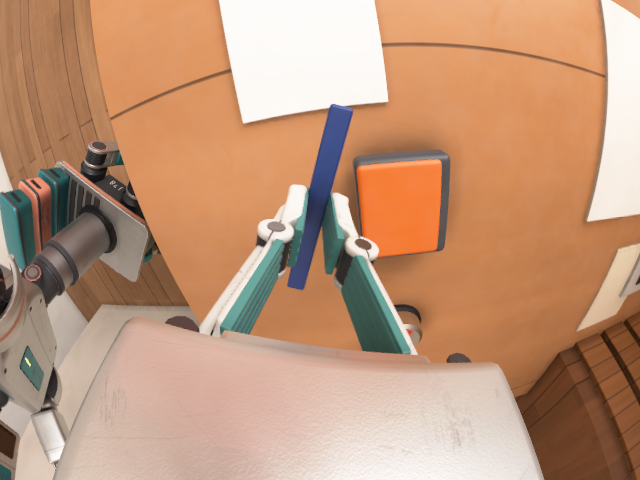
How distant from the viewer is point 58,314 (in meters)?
1.69

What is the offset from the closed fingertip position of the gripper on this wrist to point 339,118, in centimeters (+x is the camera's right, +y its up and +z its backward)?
(1.4, 5.5, 2.5)

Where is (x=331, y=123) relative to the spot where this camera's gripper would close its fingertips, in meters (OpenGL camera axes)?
(0.010, 0.053, 0.023)

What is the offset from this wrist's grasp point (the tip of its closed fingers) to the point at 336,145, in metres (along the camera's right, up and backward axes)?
(0.013, 0.041, 0.017)

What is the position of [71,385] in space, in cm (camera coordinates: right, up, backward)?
(-167.4, -98.0, -110.4)

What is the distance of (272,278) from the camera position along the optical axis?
116mm

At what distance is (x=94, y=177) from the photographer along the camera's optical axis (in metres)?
0.71

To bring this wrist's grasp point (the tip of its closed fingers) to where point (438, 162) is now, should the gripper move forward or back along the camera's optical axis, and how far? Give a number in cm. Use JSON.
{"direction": "forward", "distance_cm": 9.3}

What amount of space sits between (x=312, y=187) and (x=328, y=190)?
10 millimetres

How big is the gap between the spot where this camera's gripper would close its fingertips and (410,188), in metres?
0.15

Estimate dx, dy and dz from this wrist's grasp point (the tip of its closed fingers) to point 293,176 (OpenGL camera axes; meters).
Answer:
(-0.030, 0.064, -0.159)

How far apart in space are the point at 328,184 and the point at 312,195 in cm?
1.3

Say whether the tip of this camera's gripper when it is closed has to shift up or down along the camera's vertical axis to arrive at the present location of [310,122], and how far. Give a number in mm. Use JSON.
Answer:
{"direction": "up", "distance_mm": 120}

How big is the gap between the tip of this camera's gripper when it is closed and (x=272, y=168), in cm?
18.0

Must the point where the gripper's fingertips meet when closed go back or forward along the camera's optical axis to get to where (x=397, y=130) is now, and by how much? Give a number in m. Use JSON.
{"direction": "forward", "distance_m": 0.122}

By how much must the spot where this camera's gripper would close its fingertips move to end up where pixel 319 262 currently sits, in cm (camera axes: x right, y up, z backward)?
(0.2, -4.8, -22.7)

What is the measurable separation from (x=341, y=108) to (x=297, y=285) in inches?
5.26

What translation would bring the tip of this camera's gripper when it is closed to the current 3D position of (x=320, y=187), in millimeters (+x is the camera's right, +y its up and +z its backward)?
(3, 18, 2)

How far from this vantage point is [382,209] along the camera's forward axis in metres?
0.30

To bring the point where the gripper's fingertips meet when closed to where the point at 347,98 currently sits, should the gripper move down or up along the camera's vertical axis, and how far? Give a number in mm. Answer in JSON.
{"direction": "up", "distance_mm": 142}
